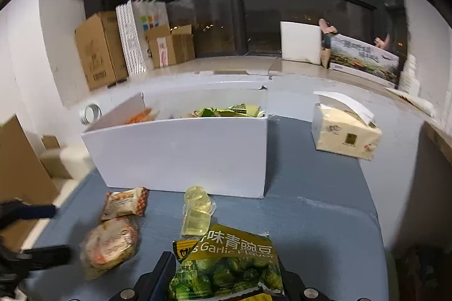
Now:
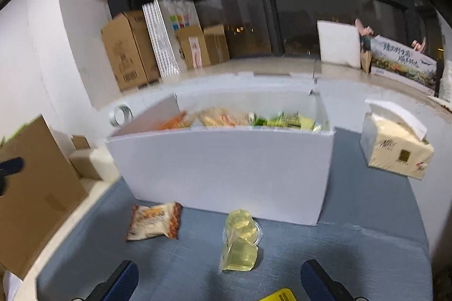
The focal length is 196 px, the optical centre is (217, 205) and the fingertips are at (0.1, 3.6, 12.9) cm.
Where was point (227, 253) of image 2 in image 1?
[185, 220]
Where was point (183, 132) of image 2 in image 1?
[147, 124]
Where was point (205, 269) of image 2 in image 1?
[168, 237]
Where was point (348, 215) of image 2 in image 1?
[295, 190]
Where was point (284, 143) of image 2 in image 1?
[229, 128]
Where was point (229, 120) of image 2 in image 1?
[192, 114]
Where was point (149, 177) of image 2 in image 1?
[119, 166]
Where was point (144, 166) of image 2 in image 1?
[115, 155]
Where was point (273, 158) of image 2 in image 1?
[220, 141]
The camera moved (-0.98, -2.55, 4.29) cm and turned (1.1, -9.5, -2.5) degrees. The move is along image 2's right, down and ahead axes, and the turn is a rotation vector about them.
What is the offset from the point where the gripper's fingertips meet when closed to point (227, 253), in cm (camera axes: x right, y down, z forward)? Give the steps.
In image 1: (185, 220)
Lens distortion: small
With the camera's turn undone = (185, 220) rotated by (-1.1, 9.5, 2.5) degrees = (217, 223)
Disparity in y = 223 - 253 = -30 px
Pixels from centre = 223 - 205 = 18 px
Depth = (focal length * move down - pixels from centre * move ahead) / disparity = (196 * (-2.55) - 18 * 4.29) / (-30) = (-499.8 - 77.22) / (-30) = -577.02 / (-30) = 19.2 cm
Right of the camera = (x - centre x) * depth / focal length = (227 - 217) * 19.2 / 196 = 1.0 cm
Down from the camera = (y - centre y) * depth / focal length = (253 - 205) * 19.2 / 196 = 4.7 cm
From the fingertips = (right, down, depth) - fingertips = (1.0, 4.7, 19.2) - (0.1, 3.6, 12.9) = (0.9, 1.1, 6.3) cm
Between the fingers? no
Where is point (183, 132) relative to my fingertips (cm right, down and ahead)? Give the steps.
In image 1: (147, 124)
Lens distortion: too large to triangulate
Estimated depth ~ 18.1 cm
Right of the camera ~ -3.4 cm
Down from the camera ~ -7.2 cm
From the fingertips = (right, down, depth) - fingertips = (-3.4, -7.2, 18.1) - (0.1, 3.6, 12.9) = (-3.5, -10.8, 5.2) cm
Between the fingers? no
